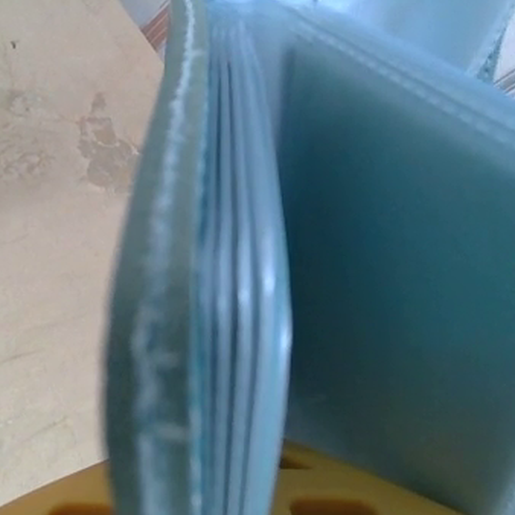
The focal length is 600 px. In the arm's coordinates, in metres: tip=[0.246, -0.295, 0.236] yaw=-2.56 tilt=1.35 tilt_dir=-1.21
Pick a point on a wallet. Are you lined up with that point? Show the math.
Wallet: at (384, 268)
Going straight down, the gripper lands at: (206, 462)
Error right in the picture ≈ -0.013 m, ignoring height (the point only appears right of the landing spot because of the viewpoint)
Error up in the picture ≈ 0.005 m
Picture right, in the arm's axes = (cos(yaw), sin(yaw)) = (cos(-2.56), sin(-2.56)) = (-0.836, -0.549)
Picture up, in the arm's axes = (-sin(yaw), cos(yaw)) = (0.549, -0.836)
Move = error right · picture right + error up · picture up = -0.013 · (-0.836, -0.549) + 0.005 · (0.549, -0.836) = (0.014, 0.003) m
New position = tip + move = (0.246, -0.295) + (0.014, 0.003) = (0.260, -0.292) m
Length of the move = √(0.014² + 0.003²) = 0.014 m
Lined up (within 0.02 m)? 0.014 < 0.02, so yes
